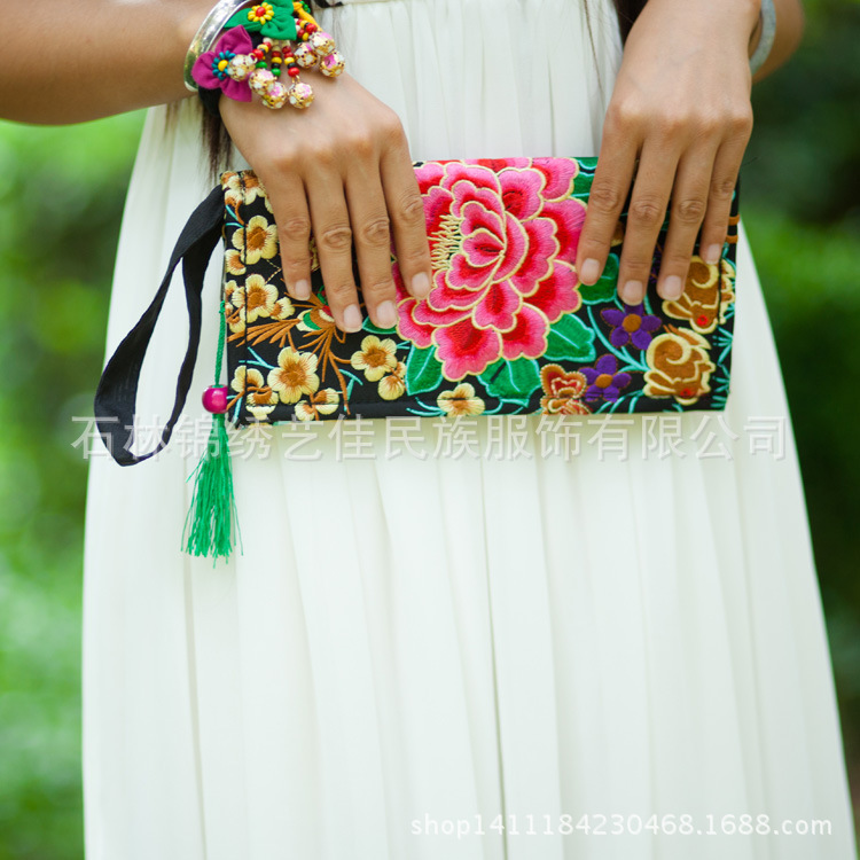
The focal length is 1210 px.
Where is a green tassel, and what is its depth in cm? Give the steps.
Position in the image: (212, 500)
Endpoints: (212, 562), (219, 414)
Span in pixels = sqrt((219 - 212)^2 + (562 - 414)^2) = 148 px
Physical span: about 7.0 cm
Distance from the camera = focal length * physical span / span in pixels = 1210 * 7.0 / 148 = 57.2 cm
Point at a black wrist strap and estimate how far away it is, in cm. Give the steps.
Position in the image: (139, 337)
Endpoints: (111, 454), (219, 186)
Span in pixels = sqrt((219 - 111)^2 + (454 - 186)^2) = 289 px
Physical span: about 13.8 cm
Distance from the camera = focal length * physical span / span in pixels = 1210 * 13.8 / 289 = 57.8 cm
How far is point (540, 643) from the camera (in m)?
0.58
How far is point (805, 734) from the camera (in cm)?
62.7
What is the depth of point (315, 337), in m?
0.58
